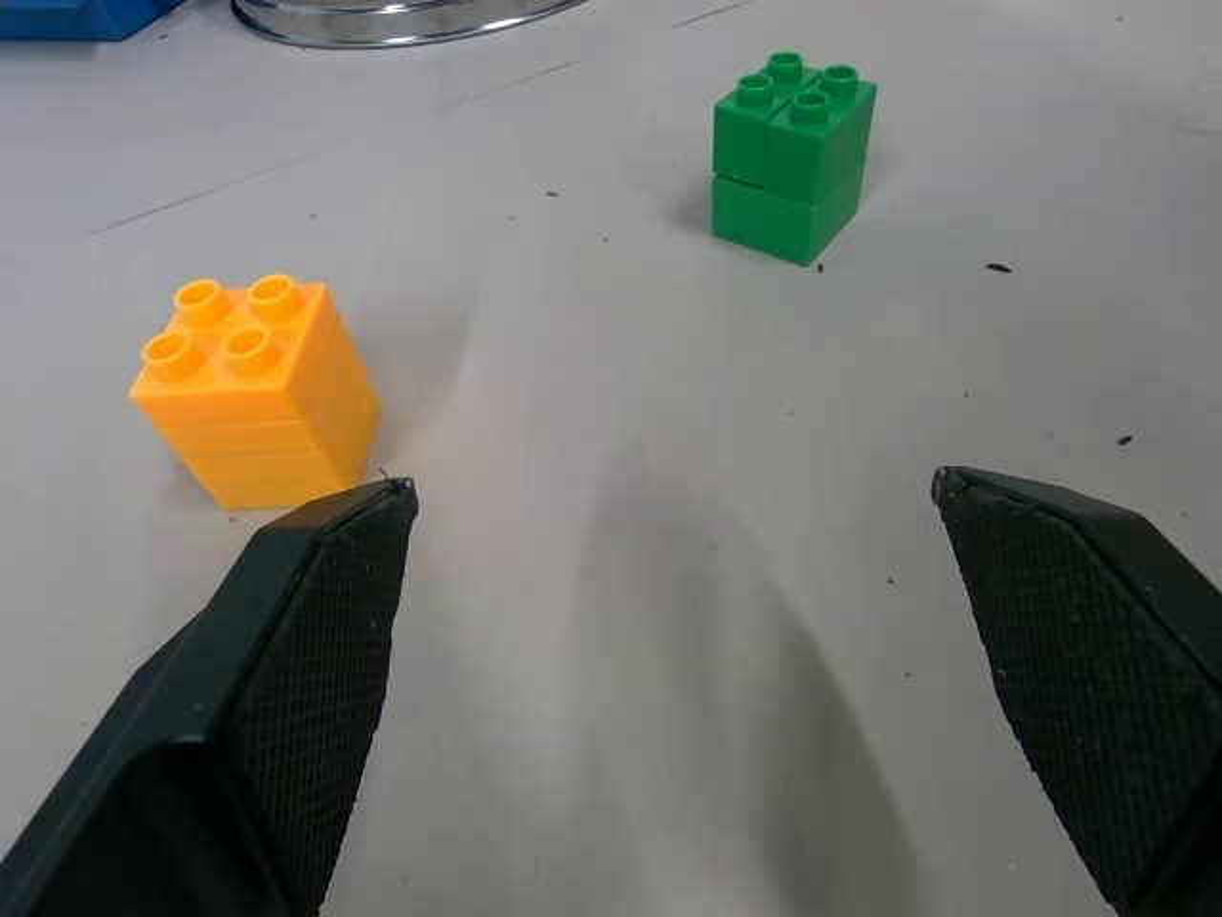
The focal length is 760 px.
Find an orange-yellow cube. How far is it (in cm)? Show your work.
Location: (254, 388)
Edges: (156, 431), (355, 351)
Span in the image = √((355 − 156)² + (431 − 351)²) = 214 px
Real span ≈ 4.0 cm
Distance from the camera = focal length × real span / span in the image = 760 × 4.0 / 214 = 14.2 cm
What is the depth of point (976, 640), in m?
0.124
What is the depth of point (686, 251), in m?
0.210
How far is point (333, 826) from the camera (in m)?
0.070
